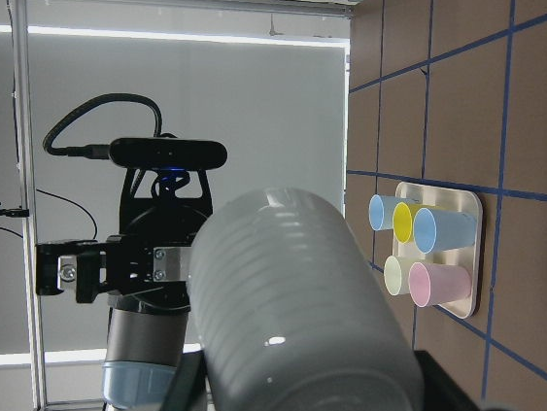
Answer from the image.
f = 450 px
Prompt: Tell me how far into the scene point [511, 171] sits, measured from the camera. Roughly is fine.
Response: around 66 centimetres

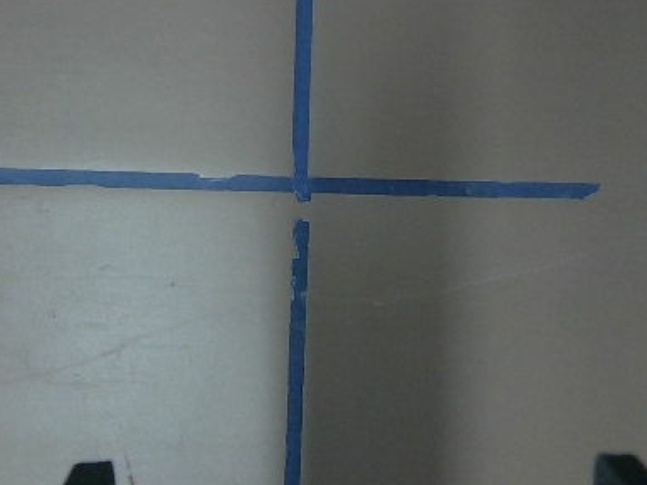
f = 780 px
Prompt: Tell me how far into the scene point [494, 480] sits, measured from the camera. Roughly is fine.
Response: around 52 centimetres

